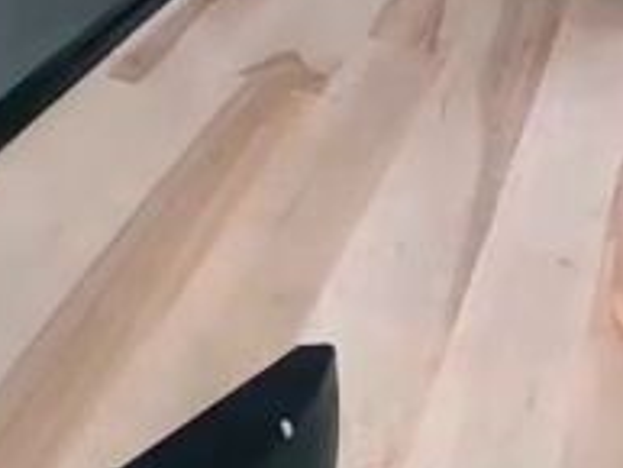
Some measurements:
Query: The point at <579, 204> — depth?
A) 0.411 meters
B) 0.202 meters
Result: A)
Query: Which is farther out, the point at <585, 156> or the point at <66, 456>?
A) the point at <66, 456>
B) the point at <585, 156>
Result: B)
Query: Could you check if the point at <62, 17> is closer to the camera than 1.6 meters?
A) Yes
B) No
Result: B)
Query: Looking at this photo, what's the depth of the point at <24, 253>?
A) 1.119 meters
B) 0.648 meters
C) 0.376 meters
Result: C)
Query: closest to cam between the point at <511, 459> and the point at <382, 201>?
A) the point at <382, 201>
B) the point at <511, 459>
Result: B)
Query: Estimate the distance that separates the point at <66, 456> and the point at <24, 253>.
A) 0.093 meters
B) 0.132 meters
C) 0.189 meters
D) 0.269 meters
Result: A)
